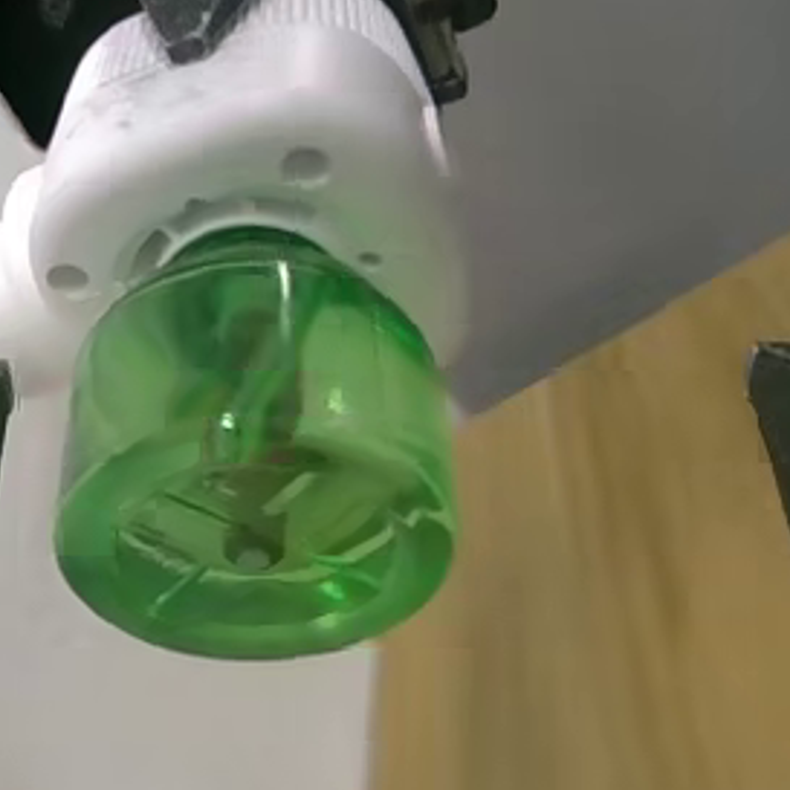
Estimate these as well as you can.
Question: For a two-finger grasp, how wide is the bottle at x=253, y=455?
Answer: 4.1 cm

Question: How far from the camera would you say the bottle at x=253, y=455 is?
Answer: 11.4 cm

